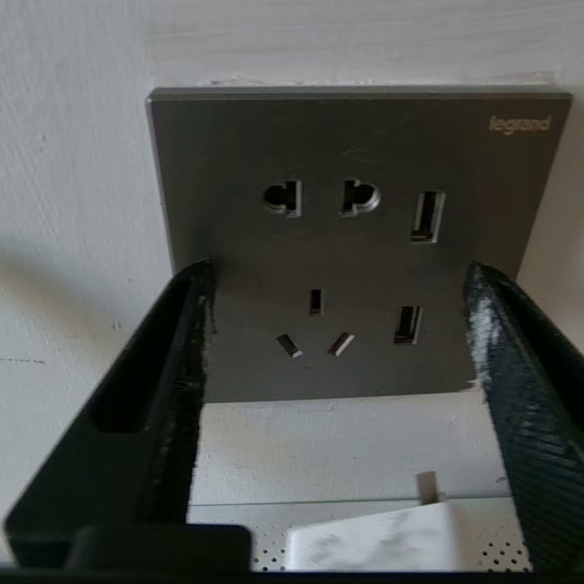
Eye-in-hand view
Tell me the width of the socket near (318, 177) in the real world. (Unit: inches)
3.1
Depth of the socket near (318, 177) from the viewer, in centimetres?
10.4
